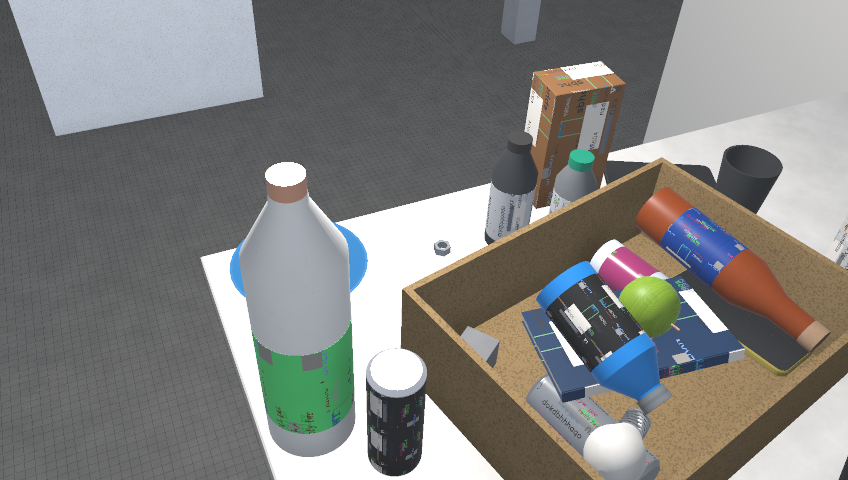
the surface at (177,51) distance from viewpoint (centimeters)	221.6
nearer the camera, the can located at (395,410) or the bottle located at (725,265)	can
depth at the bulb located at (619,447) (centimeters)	62.1
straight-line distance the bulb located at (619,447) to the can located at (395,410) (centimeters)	19.3
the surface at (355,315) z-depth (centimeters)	85.7
